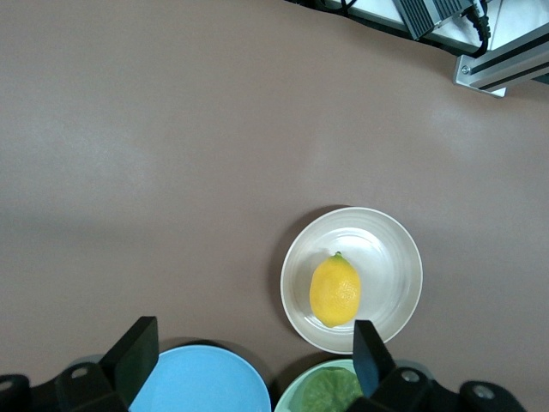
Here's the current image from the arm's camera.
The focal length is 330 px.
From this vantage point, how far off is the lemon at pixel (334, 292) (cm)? Roughly 39 centimeters from the viewpoint.
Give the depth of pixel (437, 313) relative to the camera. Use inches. It's about 19 inches away.
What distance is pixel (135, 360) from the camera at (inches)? Approximately 5 inches.
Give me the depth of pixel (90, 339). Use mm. The camera is 412 millimeters from pixel (90, 339).
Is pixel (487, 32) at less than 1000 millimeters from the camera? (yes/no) Yes.
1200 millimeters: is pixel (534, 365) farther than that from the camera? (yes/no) No.
